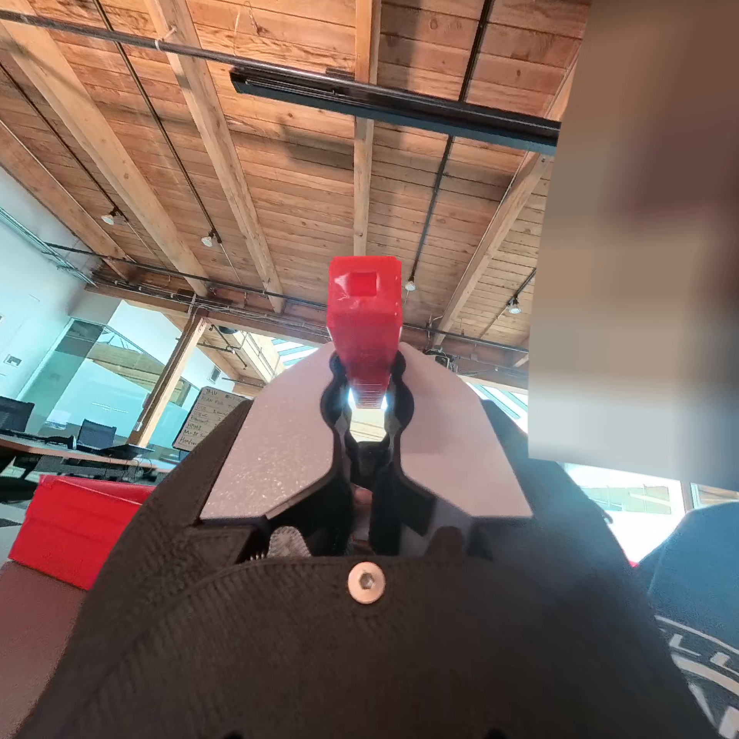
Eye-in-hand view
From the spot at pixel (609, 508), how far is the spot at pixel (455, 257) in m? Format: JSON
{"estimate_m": 4.66}

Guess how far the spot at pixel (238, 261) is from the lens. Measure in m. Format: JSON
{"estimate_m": 4.26}

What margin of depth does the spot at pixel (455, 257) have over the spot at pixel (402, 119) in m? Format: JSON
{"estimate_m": 1.45}

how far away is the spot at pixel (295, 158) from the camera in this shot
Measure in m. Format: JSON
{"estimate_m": 2.75}

